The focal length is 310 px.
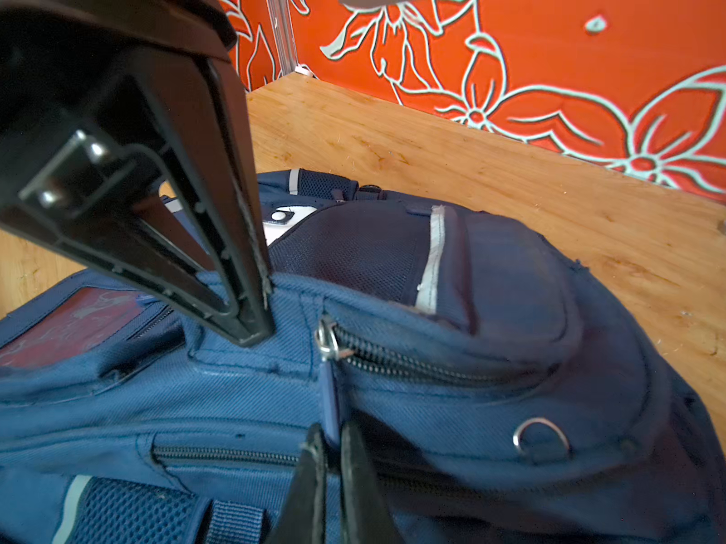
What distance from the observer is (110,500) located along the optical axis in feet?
0.457

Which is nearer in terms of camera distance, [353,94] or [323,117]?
[323,117]

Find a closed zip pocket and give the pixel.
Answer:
(427, 367)

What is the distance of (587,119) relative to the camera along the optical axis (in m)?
0.441

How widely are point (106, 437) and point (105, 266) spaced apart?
7.5 centimetres

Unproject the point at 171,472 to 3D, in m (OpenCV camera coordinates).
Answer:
(-0.076, 0.075, 0.116)

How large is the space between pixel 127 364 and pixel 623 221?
47.1 cm

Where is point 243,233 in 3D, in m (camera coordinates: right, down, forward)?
(-0.036, -0.011, 0.088)

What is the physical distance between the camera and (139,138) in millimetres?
63

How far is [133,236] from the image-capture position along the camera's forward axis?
0.092m

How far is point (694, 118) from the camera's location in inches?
14.95

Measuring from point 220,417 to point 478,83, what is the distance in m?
0.573

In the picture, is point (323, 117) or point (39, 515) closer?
point (39, 515)

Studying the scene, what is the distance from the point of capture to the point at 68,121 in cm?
5.9

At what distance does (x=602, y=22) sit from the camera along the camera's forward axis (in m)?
0.380

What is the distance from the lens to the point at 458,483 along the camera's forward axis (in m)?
0.101

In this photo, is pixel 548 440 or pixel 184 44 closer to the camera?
pixel 184 44

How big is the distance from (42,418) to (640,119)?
0.609 meters
